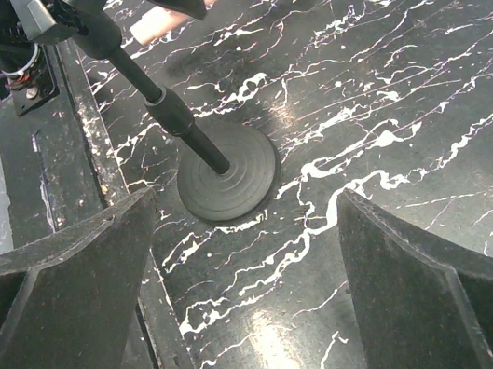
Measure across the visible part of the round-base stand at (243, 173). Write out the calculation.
Real size ≈ 10.8 cm
Edges: (178, 173), (280, 173)
Apparent size = 280 - 178 = 102 px
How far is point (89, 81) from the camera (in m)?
0.51
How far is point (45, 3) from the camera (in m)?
0.14
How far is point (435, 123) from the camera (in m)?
0.34
